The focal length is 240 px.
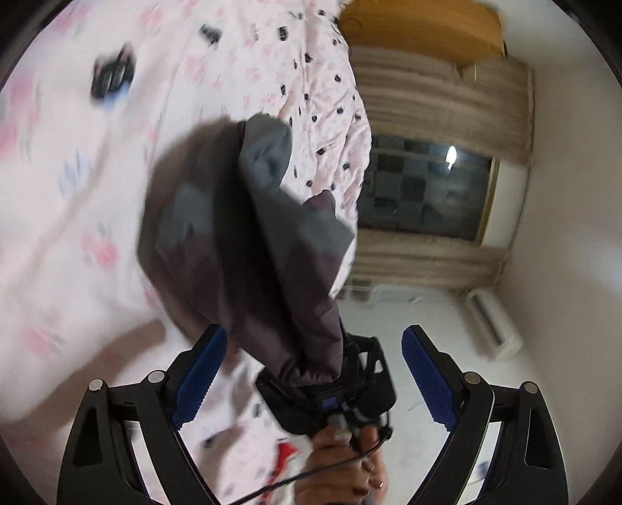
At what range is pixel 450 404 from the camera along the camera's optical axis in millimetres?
63

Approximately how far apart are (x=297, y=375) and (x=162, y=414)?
12.6 centimetres

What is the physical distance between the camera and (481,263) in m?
2.10

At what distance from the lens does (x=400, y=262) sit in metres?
2.22

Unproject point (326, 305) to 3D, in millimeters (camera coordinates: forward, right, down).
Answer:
(131, 8, 24)

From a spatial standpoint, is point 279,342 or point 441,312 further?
point 441,312

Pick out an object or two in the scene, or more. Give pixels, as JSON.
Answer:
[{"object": "bed sheet", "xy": [78, 202]}, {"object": "garment", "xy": [249, 249]}, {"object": "curtained window", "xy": [428, 194]}]

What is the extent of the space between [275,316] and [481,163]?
2.52 meters

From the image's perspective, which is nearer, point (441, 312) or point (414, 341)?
point (414, 341)

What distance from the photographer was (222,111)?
0.517 feet

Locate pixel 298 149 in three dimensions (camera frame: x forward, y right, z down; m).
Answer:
(0.495, -0.030, -0.256)

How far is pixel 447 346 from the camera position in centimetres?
179.4

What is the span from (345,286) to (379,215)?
2.472ft

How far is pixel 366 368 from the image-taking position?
0.630 ft

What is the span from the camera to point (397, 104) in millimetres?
1532

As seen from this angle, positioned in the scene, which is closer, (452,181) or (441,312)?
(452,181)

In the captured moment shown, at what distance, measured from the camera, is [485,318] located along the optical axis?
1.85 metres

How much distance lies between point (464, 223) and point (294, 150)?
90.51 inches
